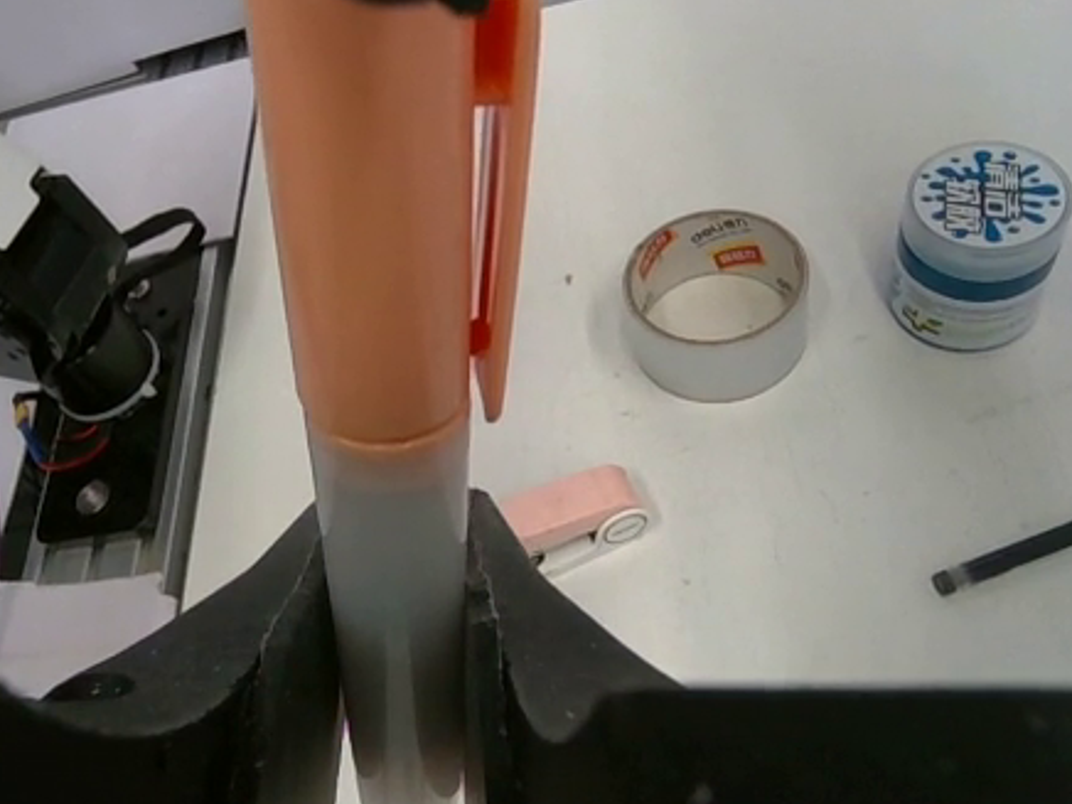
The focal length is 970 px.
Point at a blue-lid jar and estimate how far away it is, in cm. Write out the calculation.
Location: (987, 205)
Edge pixels: (948, 347), (1006, 143)
Size in the image = sqrt((1006 - 948)^2 + (347 - 143)^2) = 212 px
True size: about 9.0 cm
Depth = focal length * true size / size in the image = 970 * 9.0 / 212 = 41.2 cm
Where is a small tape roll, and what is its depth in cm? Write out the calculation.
Location: (721, 242)
Edge pixels: (715, 212), (715, 399)
Size in the image = 399 - 212 = 187 px
True size: about 9.4 cm
Depth = focal length * true size / size in the image = 970 * 9.4 / 187 = 48.8 cm
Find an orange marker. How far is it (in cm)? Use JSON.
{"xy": [397, 259], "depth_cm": 6.7}
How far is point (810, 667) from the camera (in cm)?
38.4
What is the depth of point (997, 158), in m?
0.409
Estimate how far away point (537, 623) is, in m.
0.092
